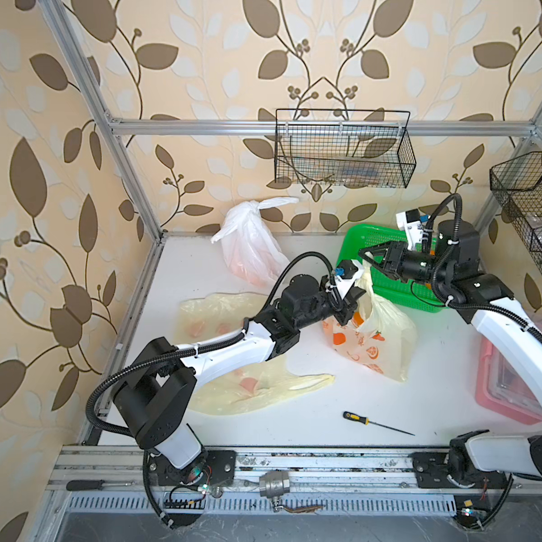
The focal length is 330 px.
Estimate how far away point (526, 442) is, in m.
0.496
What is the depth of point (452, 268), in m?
0.574
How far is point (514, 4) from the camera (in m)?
0.735
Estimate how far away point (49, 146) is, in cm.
74.2
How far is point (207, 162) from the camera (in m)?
1.042
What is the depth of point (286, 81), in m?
0.853
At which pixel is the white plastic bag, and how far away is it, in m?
(254, 255), 1.002 m
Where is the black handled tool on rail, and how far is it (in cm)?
(89, 485), 71.8 cm
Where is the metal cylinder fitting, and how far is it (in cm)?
(274, 483), 70.0 cm
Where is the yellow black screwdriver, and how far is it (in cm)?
(354, 417), 82.1 cm
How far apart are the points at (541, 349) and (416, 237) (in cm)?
29.3
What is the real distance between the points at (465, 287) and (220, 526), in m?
0.681
